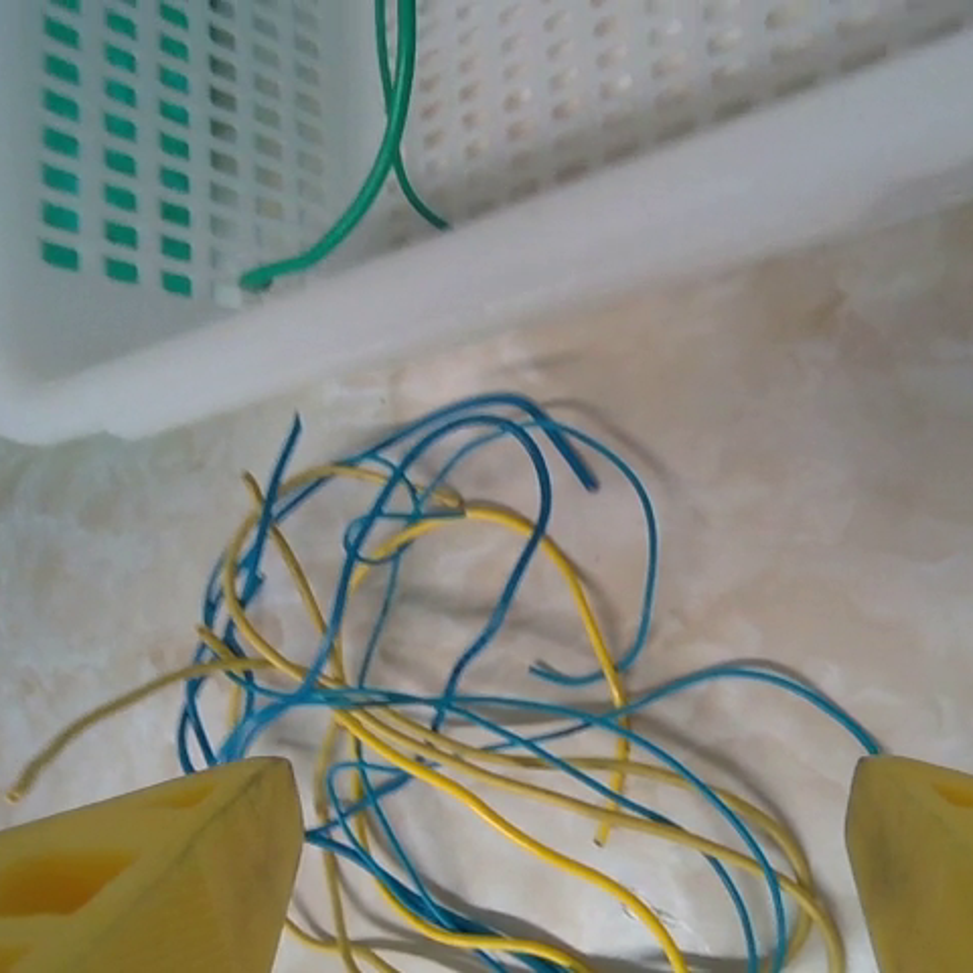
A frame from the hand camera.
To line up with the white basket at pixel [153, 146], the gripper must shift left.
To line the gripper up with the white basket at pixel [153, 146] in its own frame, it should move 12 centimetres left and 6 centimetres up.
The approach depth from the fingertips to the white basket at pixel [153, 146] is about 17 centimetres.
